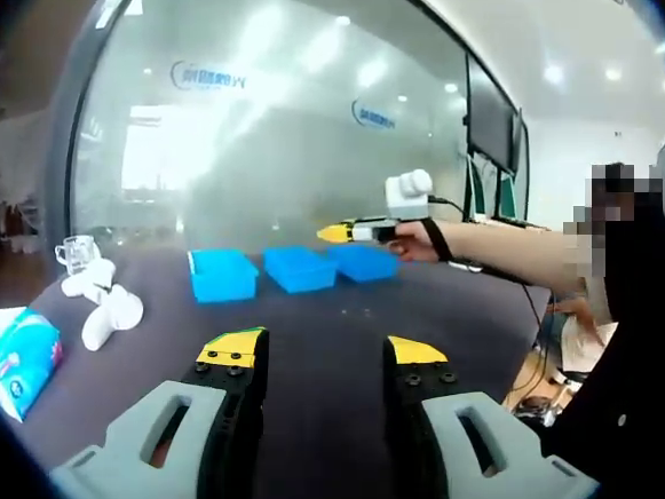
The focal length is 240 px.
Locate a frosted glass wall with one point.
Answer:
(266, 126)

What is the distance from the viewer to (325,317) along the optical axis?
1.277ft

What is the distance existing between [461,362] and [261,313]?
0.313 meters

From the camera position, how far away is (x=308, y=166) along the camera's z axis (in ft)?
2.504

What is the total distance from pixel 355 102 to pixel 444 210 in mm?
835

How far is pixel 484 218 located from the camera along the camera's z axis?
2.768 feet

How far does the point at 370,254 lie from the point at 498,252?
40.3 cm

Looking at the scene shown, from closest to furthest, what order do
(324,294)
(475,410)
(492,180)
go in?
(475,410), (324,294), (492,180)

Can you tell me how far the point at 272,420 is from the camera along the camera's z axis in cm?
17.3

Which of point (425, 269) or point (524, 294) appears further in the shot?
point (425, 269)

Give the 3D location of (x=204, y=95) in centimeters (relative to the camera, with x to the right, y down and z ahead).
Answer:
(-36.6, -43.1, 51.1)

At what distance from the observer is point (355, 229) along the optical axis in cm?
38.3

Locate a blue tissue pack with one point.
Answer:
[16, 353]

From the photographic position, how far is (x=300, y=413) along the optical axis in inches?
7.37

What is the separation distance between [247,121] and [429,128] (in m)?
0.933

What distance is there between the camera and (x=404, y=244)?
38.0 centimetres

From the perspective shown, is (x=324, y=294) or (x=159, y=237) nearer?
(x=324, y=294)

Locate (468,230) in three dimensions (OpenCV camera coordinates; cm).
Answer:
(21.0, -2.6, 32.9)

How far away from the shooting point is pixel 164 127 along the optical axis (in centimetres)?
47.7
